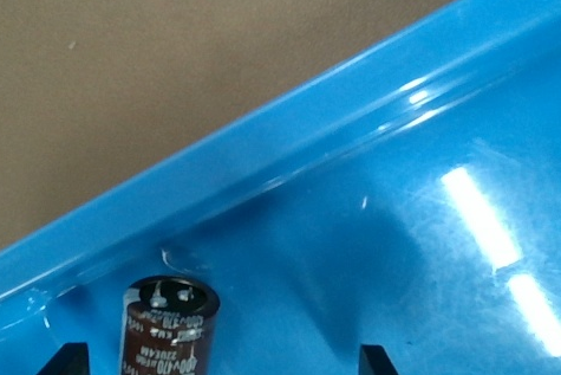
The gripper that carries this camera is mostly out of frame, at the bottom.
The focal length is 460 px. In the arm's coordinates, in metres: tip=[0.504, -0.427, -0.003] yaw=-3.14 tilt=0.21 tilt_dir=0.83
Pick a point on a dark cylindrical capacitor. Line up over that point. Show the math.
Dark cylindrical capacitor: pixel (168, 357)
Where the gripper would land: (224, 368)
Error right in the image ≈ -0.011 m
Error up in the image ≈ 0.021 m
Image right, in the arm's axes = (cos(yaw), sin(yaw)) = (cos(-3.14), sin(-3.14)) = (-1.000, -0.002)
Image up, in the arm's axes = (-sin(yaw), cos(yaw)) = (0.002, -1.000)
Move = error right × image right + error up × image up = -0.011 × (-1.000, -0.002) + 0.021 × (0.002, -1.000) = (0.011, -0.021) m
Goal = tip + move = (0.504, -0.427) + (0.011, -0.021) = (0.515, -0.448) m
Distance to move = √(0.011² + (-0.021)²) = 0.024 m
Lined up before moving (within 0.02 m)? 0.024 ≥ 0.02, so no
